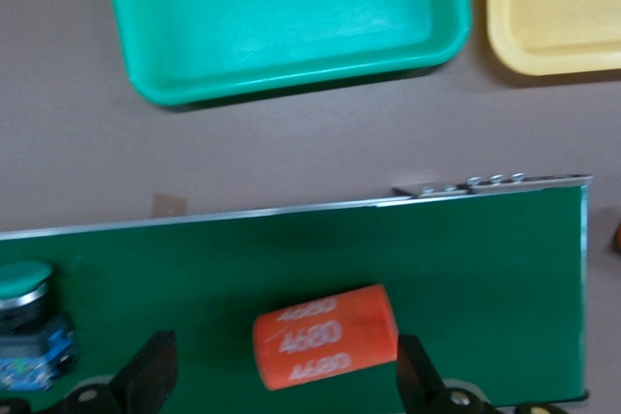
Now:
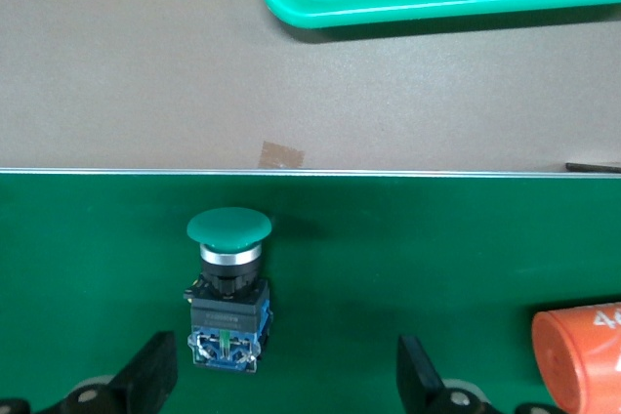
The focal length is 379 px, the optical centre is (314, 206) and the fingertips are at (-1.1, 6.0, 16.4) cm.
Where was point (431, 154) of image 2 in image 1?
[287, 190]
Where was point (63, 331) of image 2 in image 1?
out of view
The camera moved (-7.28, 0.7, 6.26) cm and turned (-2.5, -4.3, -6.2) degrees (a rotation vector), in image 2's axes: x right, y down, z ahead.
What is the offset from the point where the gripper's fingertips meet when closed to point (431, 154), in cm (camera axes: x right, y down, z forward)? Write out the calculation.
Same point in image 1: (287, 190)
Lens distortion: small
With the camera's turn undone = (287, 190) rotated by (2.5, 4.3, 6.2) degrees = (318, 172)
Shift in x = 318 - 431 = -113 px
Pixels from centre = 318 - 314 = 4 px
Depth = (focal length · move right - pixels from centre · move ahead) / shift = (379 · (-7.28) - 4 · 6.26) / (-113) = (-2759.12 - 25.04) / (-113) = -2784.16 / (-113) = 24.6 cm
Right of the camera = (x - centre x) · depth / focal length = (431 - 314) · 24.6 / 379 = 7.6 cm
Down from the camera = (y - centre y) · depth / focal length = (154 - 206) · 24.6 / 379 = -3.4 cm
Offset = (right, down, depth) - fingertips = (7.6, -3.4, 24.6) - (-1.1, 6.0, 16.4) = (8.7, -9.4, 8.2) cm
Between the fingers? no
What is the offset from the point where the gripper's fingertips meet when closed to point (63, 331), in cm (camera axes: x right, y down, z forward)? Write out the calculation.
Same point in image 1: out of view, so can't triangulate
Estimated depth ≈ 22.0 cm
Right of the camera ≈ -14.8 cm
Down from the camera ≈ 7.3 cm
Offset = (right, down, depth) - fingertips = (-14.8, 7.3, 22.0) - (-1.1, 6.0, 16.4) = (-13.7, 1.3, 5.6) cm
Between the fingers? no
